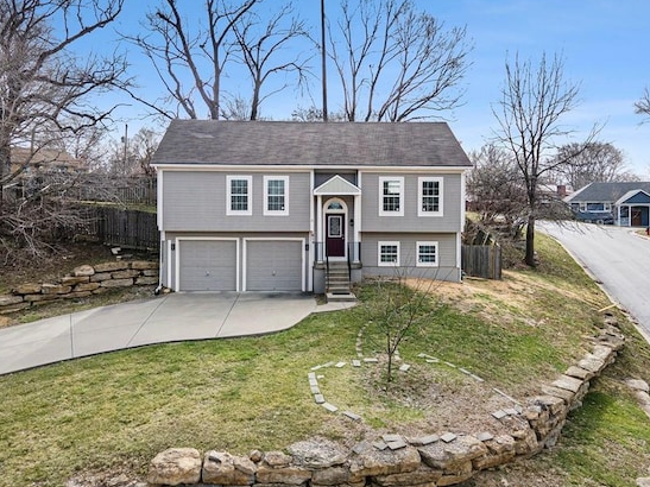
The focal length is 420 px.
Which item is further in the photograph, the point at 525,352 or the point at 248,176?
the point at 248,176

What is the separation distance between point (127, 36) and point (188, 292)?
1809cm

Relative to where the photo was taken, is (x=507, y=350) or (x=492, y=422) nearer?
(x=492, y=422)

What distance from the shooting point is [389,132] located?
1730 centimetres

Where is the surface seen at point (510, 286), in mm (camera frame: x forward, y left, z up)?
(16239, -7090, -1648)

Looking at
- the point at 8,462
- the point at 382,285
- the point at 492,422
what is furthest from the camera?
the point at 382,285

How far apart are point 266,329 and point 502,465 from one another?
5.92m

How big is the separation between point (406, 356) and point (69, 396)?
6236mm

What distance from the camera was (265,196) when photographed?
14.9 meters

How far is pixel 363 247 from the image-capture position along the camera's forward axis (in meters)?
15.6

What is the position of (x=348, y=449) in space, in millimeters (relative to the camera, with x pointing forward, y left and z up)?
(5610, -309, -2706)

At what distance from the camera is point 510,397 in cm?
754

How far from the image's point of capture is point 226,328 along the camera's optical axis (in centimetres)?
1053

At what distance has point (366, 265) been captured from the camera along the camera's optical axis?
15670 mm

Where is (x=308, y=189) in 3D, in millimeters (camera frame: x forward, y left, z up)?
(15000, 603, 1950)

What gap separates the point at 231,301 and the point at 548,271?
1553 cm

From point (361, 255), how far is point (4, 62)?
1484cm

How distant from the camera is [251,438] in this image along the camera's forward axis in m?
5.76

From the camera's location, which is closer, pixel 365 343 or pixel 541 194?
pixel 365 343

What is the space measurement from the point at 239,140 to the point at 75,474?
1283 cm

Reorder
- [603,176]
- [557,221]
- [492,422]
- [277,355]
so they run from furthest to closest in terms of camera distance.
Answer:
[603,176] > [557,221] > [277,355] > [492,422]

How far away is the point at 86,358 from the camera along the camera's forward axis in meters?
8.81

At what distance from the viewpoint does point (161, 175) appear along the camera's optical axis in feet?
47.6
